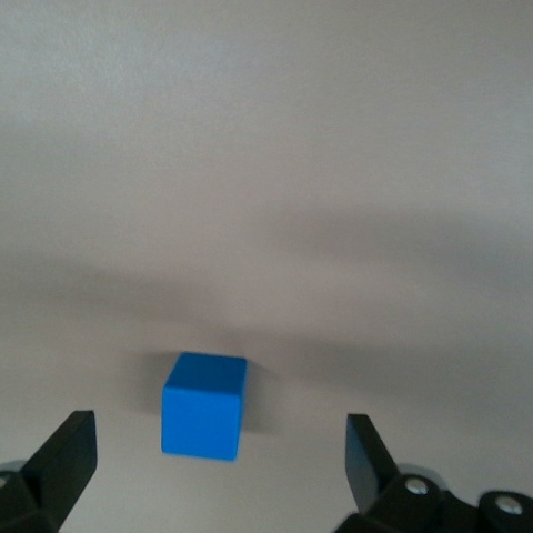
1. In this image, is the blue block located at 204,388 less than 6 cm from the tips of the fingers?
no
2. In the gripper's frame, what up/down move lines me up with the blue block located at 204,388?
down by 2.6 cm
